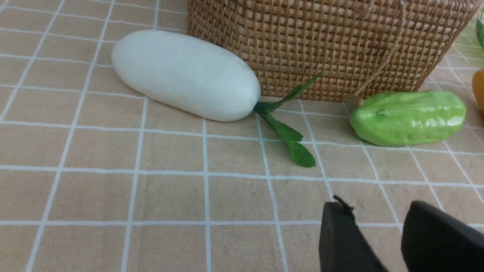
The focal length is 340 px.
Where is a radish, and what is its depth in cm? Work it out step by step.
Position in the image: (185, 75)
Edge pixels: (174, 106), (198, 39)
Size in the image = sqrt((198 - 174)^2 + (106 - 39)^2) = 71 px
True size ≈ 6.3 cm
Distance = focal length * true size / size in the image = 340 * 6.3 / 71 = 30.2 cm
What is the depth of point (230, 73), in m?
0.285
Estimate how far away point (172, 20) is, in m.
0.418
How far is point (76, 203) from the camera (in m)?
0.222
